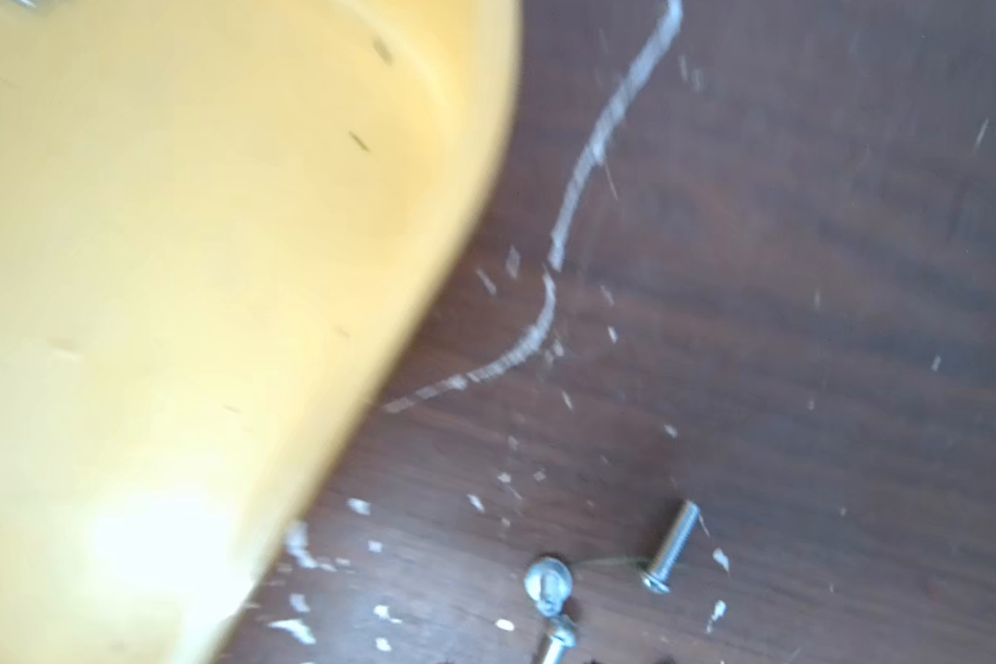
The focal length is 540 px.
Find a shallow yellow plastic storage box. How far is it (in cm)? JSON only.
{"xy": [104, 221], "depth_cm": 13.7}
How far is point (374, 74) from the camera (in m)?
0.13
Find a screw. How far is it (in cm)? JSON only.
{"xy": [662, 563], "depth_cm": 14.0}
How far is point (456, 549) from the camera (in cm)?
14.5
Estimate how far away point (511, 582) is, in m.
0.15
